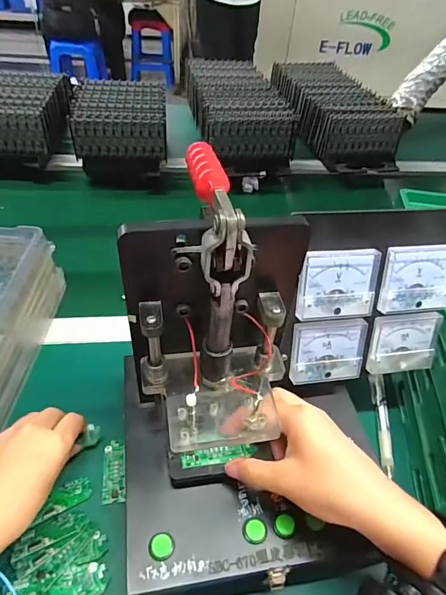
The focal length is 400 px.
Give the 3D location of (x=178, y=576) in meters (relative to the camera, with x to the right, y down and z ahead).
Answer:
(-0.032, 0.196, 0.273)

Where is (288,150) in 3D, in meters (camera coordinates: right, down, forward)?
(0.127, -0.286, 0.807)

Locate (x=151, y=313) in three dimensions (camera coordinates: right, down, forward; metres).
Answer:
(-0.048, 0.011, 0.272)

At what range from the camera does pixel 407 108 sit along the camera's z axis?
1005 millimetres

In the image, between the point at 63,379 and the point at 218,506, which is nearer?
the point at 218,506

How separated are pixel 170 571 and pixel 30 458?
0.129m

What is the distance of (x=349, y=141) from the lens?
82.8 cm

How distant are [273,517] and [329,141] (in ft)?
2.394

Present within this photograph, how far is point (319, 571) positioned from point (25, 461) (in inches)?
9.72

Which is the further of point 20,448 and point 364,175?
point 364,175

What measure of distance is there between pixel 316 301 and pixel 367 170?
23.43 inches

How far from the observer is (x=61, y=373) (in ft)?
1.759

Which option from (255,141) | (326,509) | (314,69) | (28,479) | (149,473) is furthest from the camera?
(314,69)

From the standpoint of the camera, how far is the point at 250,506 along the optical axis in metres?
0.309

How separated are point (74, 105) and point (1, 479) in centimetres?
67.7

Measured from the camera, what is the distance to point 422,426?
391 mm

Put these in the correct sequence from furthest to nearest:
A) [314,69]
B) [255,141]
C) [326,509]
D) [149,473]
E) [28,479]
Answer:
[314,69]
[255,141]
[149,473]
[28,479]
[326,509]

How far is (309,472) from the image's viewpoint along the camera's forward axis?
0.262 metres

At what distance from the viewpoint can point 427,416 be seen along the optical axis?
1.270 feet

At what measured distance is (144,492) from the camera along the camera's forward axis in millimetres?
311

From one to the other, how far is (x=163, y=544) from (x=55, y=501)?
4.82 inches

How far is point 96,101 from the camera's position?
765mm
